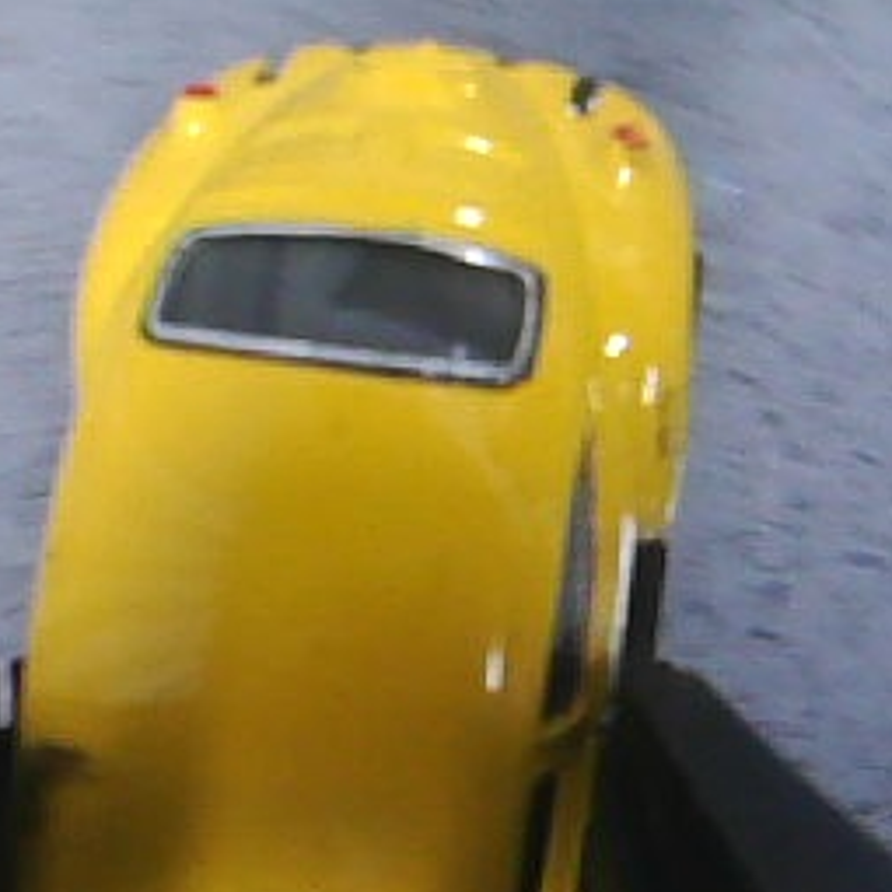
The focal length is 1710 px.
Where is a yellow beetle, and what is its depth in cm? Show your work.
Position in the image: (386, 327)
Opposite edges: (31, 650), (600, 720)
Size in pixels = sqrt((600 - 31)^2 + (720 - 650)^2) = 573 px
Real size: about 3.8 cm
Distance from the camera = focal length * real size / size in pixels = 1710 * 3.8 / 573 = 11.3 cm
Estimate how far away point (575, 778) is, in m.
0.113
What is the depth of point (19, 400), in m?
0.257
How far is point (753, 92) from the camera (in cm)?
22.9
